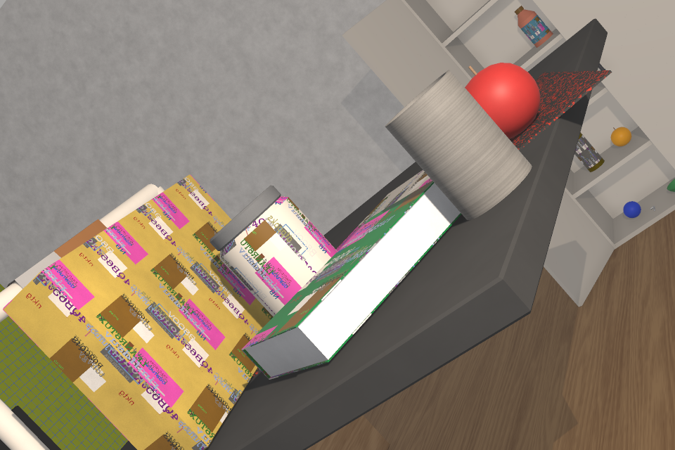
* **deeper of the jar seen at (272, 249) and the book seen at (351, 284):** The jar
* **the box seen at (150, 321) z-depth:** 70.2 cm
* **the mug seen at (459, 146) z distance from camera:** 61.2 cm
* **the surface at (197, 201) camera distance:** 90.6 cm
* **closer one (the surface at (392, 190), the surface at (10, 377)):** The surface at (392, 190)
